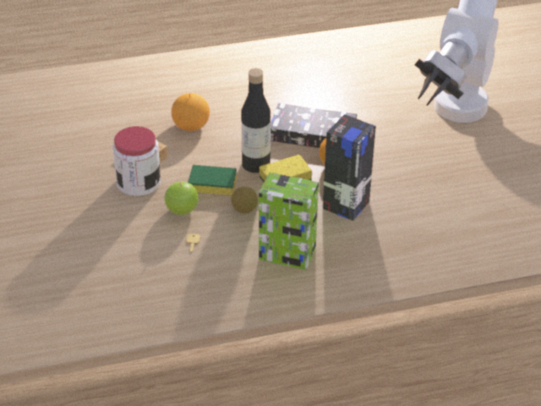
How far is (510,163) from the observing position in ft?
7.66

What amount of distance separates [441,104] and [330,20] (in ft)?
6.04

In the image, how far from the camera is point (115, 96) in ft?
8.23

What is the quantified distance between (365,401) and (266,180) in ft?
3.30

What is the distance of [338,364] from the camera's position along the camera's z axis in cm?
292.9

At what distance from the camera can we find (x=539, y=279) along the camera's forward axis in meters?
2.10

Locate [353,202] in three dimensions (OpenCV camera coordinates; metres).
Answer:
(0.162, -0.001, 2.163)

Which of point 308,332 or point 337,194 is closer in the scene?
point 337,194

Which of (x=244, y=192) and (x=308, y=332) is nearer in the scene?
(x=244, y=192)

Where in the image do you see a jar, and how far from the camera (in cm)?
[136,161], 218.2 cm

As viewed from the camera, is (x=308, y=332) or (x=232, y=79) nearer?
(x=232, y=79)

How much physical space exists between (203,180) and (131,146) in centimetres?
16.6

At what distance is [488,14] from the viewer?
225.0 centimetres

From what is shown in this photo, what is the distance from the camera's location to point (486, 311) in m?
3.08

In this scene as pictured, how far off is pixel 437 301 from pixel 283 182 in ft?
1.19

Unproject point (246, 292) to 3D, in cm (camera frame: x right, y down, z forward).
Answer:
(-4.4, 16.4, 204.6)

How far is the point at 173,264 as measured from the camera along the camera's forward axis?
2.10 metres

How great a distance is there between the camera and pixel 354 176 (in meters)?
2.12
